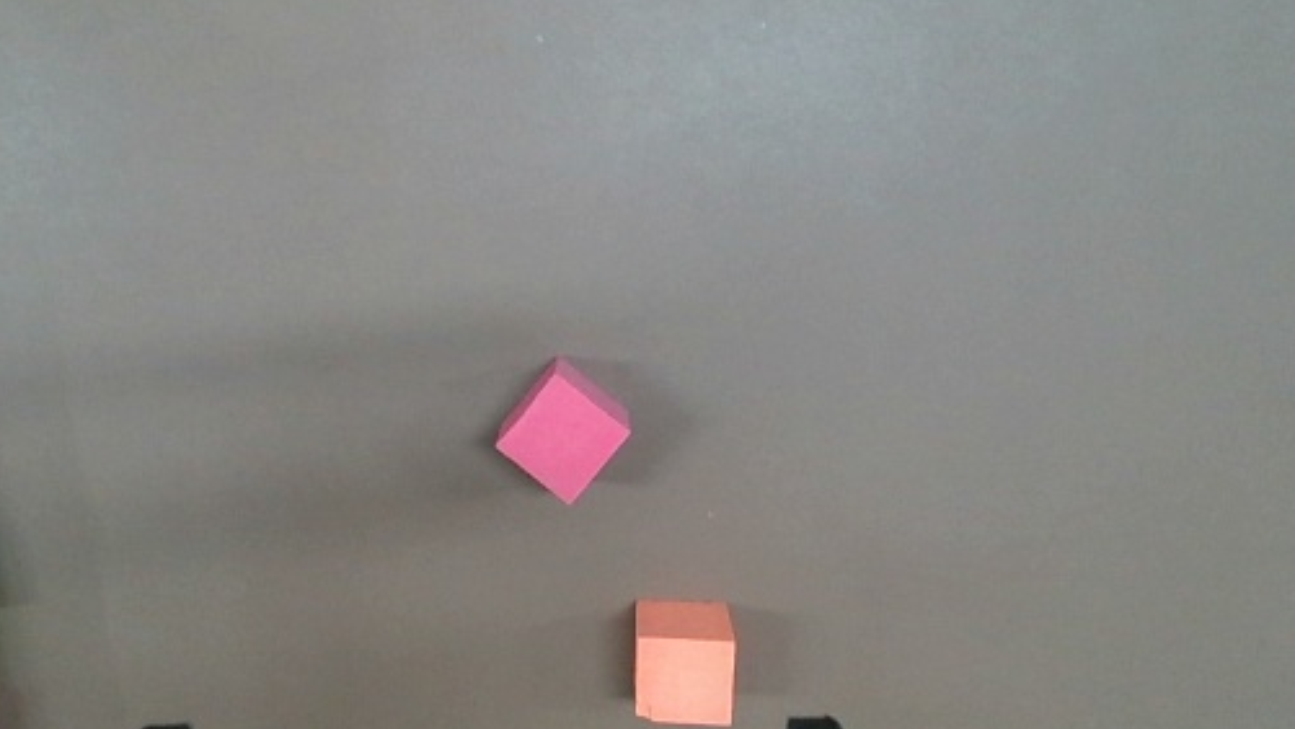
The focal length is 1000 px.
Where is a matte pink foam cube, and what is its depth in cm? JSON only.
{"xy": [564, 430], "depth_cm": 60.6}
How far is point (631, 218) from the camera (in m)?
0.638
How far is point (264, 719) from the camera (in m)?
0.719
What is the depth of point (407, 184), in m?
0.639
